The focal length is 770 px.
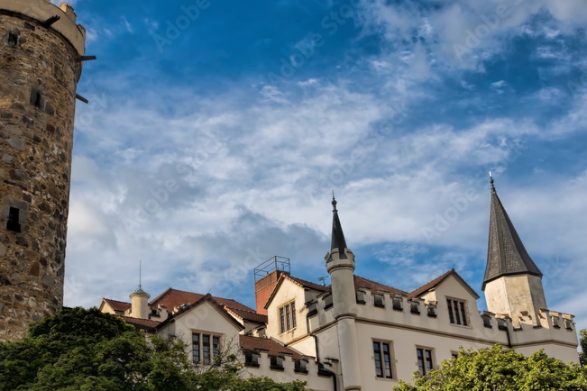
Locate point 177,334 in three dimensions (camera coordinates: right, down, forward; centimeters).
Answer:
(-414, 496, 2720)

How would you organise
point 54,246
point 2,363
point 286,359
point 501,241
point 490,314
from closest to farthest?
point 2,363 < point 54,246 < point 286,359 < point 490,314 < point 501,241

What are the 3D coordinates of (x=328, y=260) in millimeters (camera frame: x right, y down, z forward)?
(1477, 2765, 32602)

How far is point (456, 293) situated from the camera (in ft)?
115

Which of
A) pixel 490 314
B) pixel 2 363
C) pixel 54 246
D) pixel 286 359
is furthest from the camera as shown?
pixel 490 314

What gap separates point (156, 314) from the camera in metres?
34.5

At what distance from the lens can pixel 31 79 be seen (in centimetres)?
2071

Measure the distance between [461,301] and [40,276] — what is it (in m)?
21.6

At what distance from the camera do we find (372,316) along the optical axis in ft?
105

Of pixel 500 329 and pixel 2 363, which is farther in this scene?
pixel 500 329

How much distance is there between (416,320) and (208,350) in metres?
9.89

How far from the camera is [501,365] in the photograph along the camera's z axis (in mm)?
23706

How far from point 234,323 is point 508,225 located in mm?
19821

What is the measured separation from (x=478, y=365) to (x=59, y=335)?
13475 millimetres

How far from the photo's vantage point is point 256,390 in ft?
53.4

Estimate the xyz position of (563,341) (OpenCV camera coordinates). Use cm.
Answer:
(1290, 702, 3754)

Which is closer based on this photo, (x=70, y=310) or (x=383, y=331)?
(x=70, y=310)

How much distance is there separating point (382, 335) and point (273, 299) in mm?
6045

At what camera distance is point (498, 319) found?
36.4m

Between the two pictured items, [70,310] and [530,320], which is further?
[530,320]

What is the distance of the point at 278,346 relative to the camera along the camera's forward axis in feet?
109

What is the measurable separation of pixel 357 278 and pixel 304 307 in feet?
12.2

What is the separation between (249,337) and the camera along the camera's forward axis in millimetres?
32758
